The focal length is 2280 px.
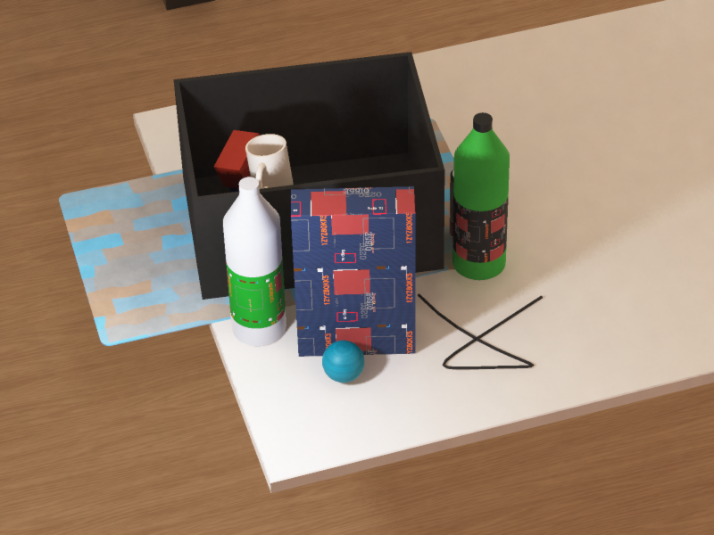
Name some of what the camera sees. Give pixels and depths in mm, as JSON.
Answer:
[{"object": "bottle", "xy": [480, 202], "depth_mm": 3607}, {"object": "block", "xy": [234, 159], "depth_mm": 3699}]

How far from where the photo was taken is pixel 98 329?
3665 mm

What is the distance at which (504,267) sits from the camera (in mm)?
3748

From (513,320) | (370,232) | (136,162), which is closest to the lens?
(370,232)

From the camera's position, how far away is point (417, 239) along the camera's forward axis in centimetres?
369.1

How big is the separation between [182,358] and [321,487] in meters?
0.460

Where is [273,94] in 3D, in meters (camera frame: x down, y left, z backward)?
(-0.291, 0.140, -3.810)

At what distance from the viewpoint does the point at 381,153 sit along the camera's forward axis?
12.935 ft

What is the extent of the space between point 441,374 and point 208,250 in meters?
0.422

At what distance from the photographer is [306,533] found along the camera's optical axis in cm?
441.3

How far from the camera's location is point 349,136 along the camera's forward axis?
3.904 m

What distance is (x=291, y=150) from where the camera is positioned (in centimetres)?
390.4

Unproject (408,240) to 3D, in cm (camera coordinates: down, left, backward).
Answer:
(-4.1, -7.8, -344.0)

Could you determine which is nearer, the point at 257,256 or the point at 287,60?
the point at 257,256

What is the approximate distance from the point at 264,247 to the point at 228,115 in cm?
41.7

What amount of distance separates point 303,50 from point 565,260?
1846 millimetres

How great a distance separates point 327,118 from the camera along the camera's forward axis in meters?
3.866

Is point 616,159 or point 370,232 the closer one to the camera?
point 370,232
